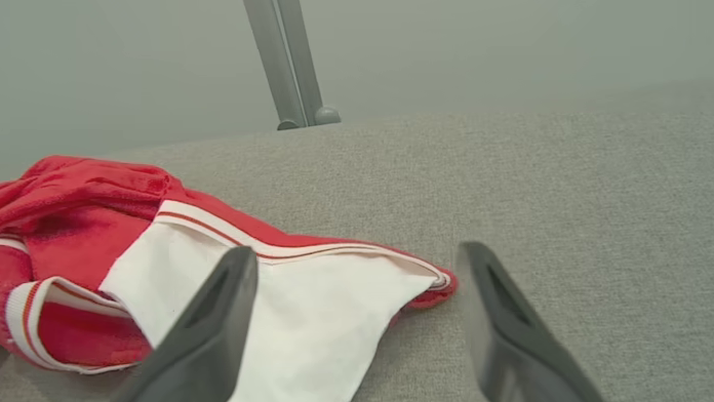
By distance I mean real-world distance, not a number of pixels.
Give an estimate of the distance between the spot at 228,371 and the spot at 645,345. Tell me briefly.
Close to 204 mm.
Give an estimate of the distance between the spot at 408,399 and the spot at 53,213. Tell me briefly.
Close to 207 mm.
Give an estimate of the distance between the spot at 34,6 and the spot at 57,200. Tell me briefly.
Close to 615 mm.
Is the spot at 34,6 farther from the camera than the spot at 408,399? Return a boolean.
true
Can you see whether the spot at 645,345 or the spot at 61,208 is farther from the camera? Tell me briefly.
I'd go with the spot at 61,208.
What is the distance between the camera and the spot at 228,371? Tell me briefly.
Roughly 85 mm.
